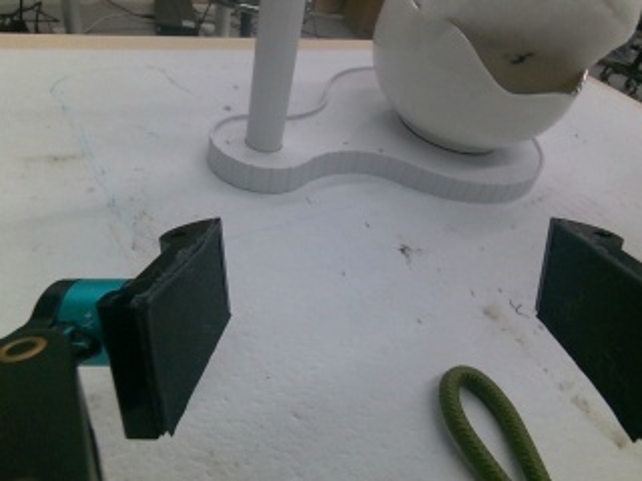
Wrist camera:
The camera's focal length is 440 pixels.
Q: depth from camera for point x=71, y=29
A: 1563 mm
Q: From this vantage point, how far off is point x=406, y=85?
A: 257 mm
Q: Tell me the distance from the viewpoint to point x=454, y=103.
A: 244 mm
Q: Looking at this photo, what's the depth of point x=287, y=445?
A: 140 mm
Q: If you measured straight from point x=586, y=103 to point x=71, y=29 with a ruler, what would you get?
A: 1701 mm
Q: am i right that point x=586, y=103 is further from camera than point x=526, y=25
Yes or no?
A: Yes
Q: Along the viewing direction, how far away is point x=638, y=57?
A: 3044 mm
